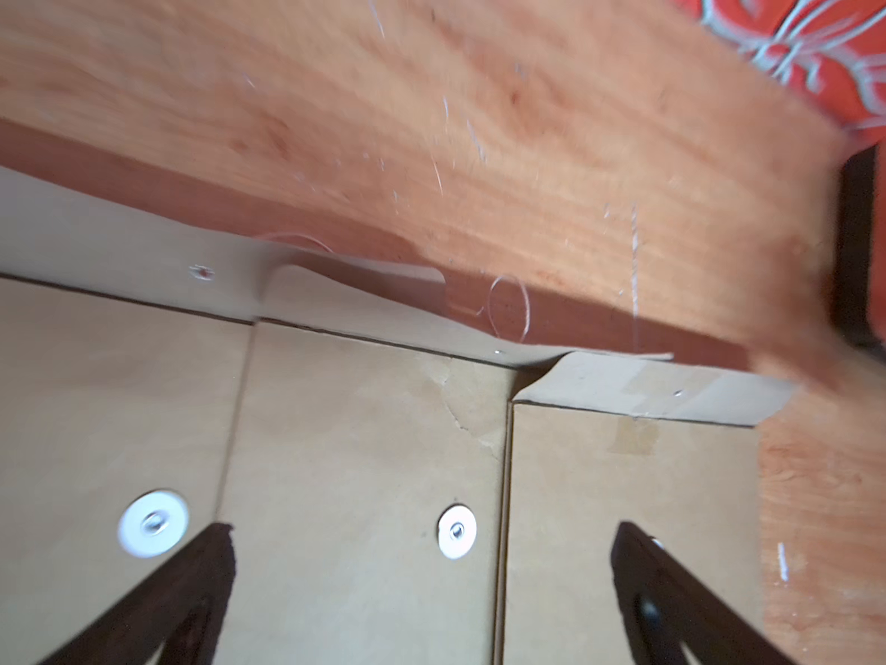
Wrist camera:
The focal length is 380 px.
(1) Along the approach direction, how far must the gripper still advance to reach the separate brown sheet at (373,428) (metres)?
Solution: 0.094 m
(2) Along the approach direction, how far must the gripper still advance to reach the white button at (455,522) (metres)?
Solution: 0.080 m
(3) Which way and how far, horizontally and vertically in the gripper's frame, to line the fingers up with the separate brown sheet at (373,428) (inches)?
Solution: left: 0.9 in and down: 1.8 in
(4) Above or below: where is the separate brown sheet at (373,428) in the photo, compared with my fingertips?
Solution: above
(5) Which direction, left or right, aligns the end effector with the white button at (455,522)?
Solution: right
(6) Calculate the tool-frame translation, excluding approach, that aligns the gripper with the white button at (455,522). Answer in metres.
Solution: right: 0.020 m and down: 0.098 m
